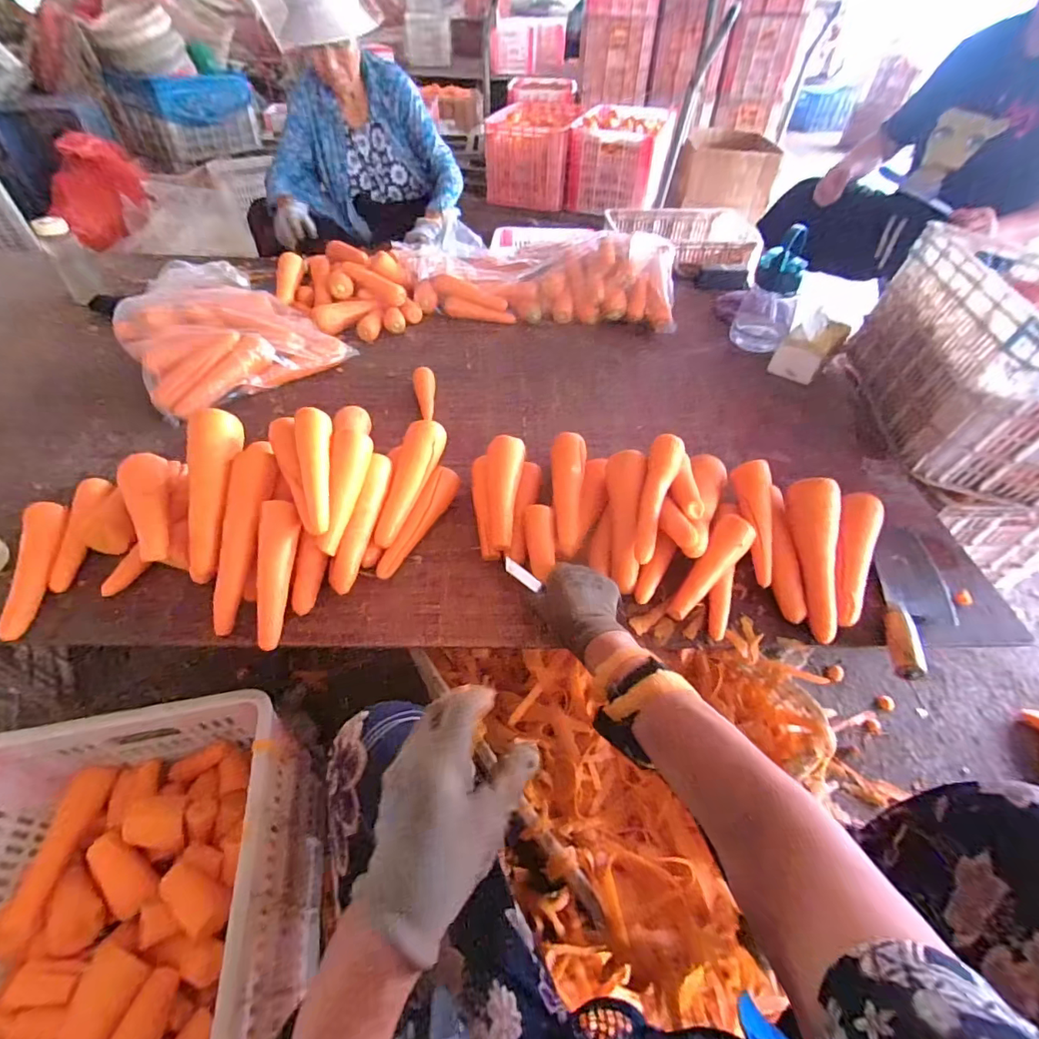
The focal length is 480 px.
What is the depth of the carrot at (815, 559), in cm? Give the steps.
Edge pixels: (817, 477), (817, 642)
Physical size ≈ 21.4 cm
Size in the image = 642 - 477 = 165 px
Depth = focal length * physical size / size in the image = 480 * 21.4 / 165 = 62.3 cm
